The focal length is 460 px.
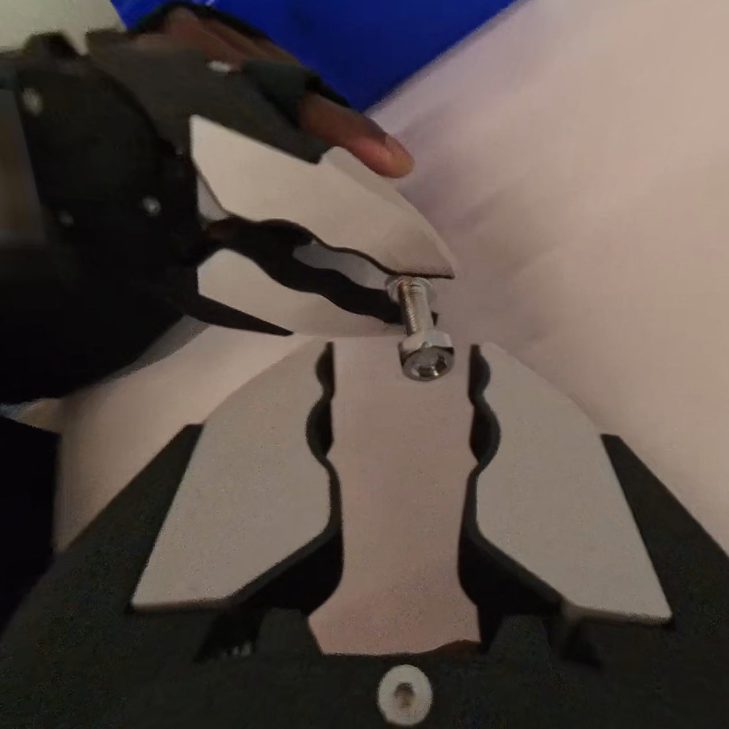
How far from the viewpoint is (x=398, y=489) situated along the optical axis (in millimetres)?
201

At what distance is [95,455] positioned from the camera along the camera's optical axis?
31.9 centimetres

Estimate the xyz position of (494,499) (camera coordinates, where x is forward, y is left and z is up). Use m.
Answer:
(0.073, -0.022, -0.022)

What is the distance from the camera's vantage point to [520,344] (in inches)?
7.76

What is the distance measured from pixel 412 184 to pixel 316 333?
134mm

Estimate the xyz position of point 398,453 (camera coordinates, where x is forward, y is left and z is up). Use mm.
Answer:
(208, -17, -41)

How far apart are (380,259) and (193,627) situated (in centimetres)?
11.6

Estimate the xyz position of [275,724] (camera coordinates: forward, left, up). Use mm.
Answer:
(46, 9, -36)

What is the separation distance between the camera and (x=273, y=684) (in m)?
0.049

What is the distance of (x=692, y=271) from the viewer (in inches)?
6.74

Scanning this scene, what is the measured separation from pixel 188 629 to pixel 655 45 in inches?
11.63

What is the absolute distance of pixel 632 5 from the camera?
0.231m

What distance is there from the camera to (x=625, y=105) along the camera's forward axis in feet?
0.696

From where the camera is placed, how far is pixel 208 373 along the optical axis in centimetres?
29.4

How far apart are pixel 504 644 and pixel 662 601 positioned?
0.076 feet

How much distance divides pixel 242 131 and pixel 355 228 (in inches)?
1.66

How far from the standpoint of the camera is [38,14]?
104.0cm
